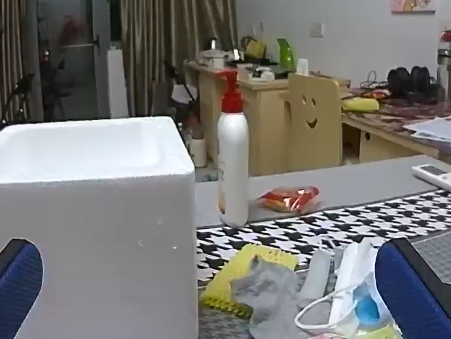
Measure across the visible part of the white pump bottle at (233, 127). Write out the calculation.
Actual span ~ 20.0 cm
Edge pixels: (233, 68), (233, 225)
Span in pixels = 225 - 68 = 157 px
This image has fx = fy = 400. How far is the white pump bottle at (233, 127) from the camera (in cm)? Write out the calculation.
Distance from the camera = focal length * actual span / span in pixels = 400 * 20.0 / 157 = 51.0 cm
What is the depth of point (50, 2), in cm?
373.1
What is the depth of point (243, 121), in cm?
49.7
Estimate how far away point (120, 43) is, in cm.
391.0
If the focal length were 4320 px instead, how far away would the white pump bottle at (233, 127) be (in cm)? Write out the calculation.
Distance from the camera = focal length * actual span / span in pixels = 4320 * 20.0 / 157 = 550.3 cm
